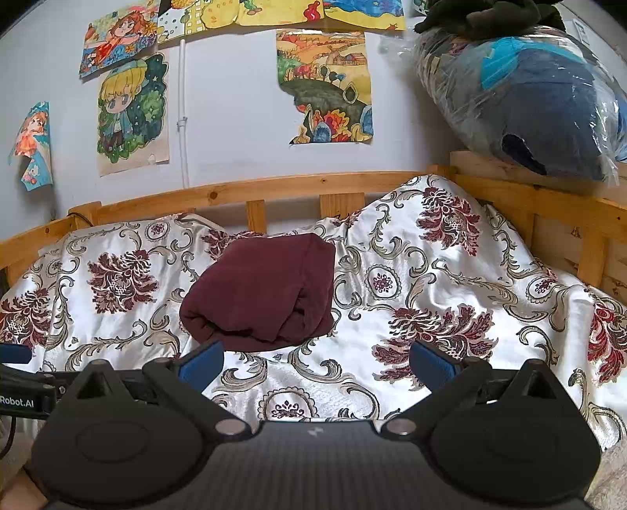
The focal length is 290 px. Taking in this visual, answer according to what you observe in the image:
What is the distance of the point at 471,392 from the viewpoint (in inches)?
2.52

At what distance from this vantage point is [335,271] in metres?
0.52

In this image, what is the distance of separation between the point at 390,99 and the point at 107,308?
34.15 inches

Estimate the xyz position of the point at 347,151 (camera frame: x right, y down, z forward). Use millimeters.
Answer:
(87, -339, 763)

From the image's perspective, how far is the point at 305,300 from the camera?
1.341 feet

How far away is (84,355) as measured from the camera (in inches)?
12.61

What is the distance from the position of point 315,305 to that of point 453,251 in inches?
10.72

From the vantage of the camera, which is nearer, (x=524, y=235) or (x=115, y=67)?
(x=524, y=235)

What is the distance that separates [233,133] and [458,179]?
62.7cm

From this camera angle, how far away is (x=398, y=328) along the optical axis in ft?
1.29

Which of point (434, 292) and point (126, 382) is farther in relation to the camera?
point (434, 292)

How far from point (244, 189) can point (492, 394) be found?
71.9 centimetres

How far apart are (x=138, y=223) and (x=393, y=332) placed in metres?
0.63

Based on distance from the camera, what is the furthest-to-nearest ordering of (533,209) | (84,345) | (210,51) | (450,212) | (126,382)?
1. (210,51)
2. (450,212)
3. (533,209)
4. (84,345)
5. (126,382)

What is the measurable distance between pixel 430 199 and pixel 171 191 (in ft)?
2.13

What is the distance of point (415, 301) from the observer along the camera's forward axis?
1.459 ft

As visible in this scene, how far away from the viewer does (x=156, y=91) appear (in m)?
0.63

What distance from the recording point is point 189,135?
695 mm

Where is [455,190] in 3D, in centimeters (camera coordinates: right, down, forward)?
(31.9, -19.0, 59.3)

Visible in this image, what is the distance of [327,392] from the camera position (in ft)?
1.00

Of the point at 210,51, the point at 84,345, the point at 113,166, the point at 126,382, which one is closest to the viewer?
the point at 126,382

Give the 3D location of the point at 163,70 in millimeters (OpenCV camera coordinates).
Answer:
(-446, -590, 609)

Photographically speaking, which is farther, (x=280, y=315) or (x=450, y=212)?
(x=450, y=212)
